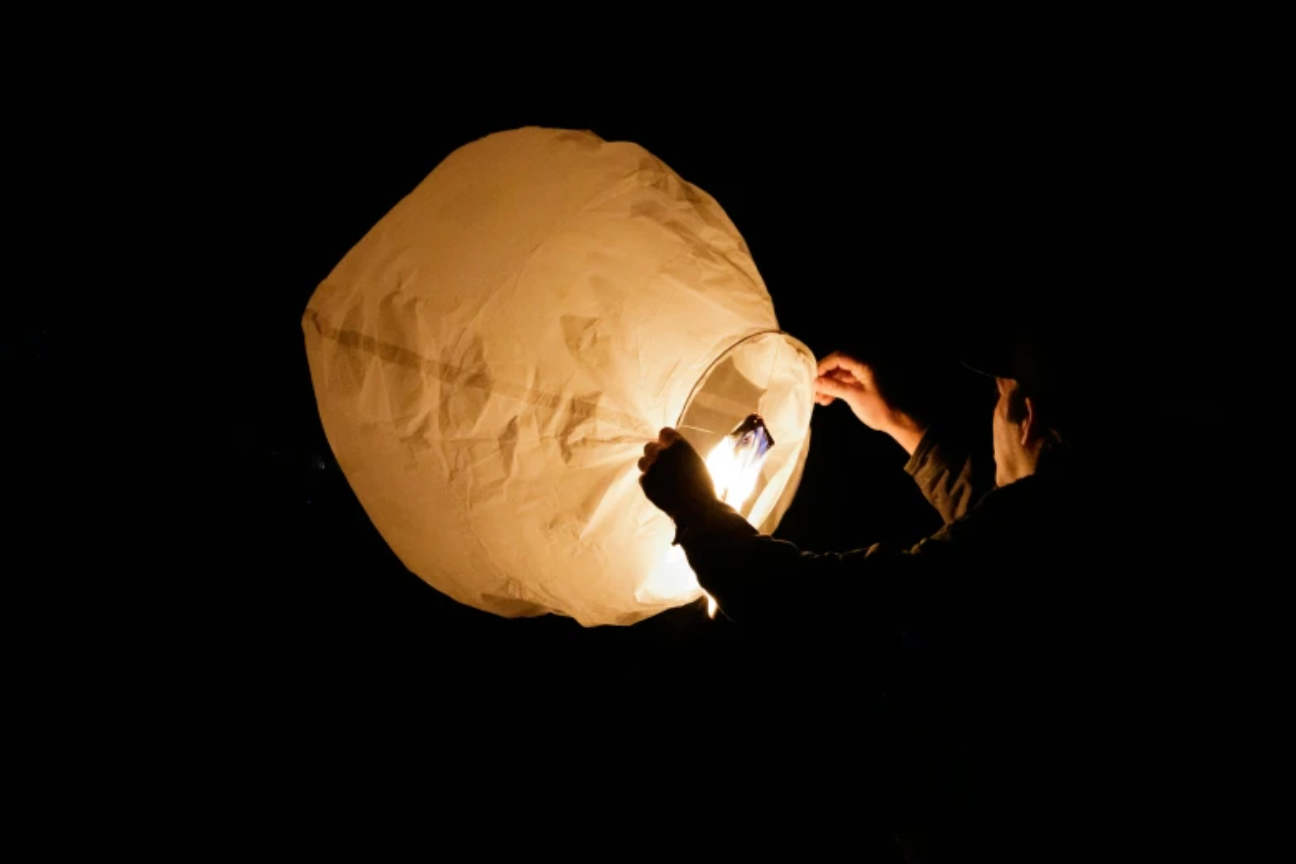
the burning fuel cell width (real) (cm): 8.3
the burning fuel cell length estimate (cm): 15.3
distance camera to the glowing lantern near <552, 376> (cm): 111.0
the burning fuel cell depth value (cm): 126.1
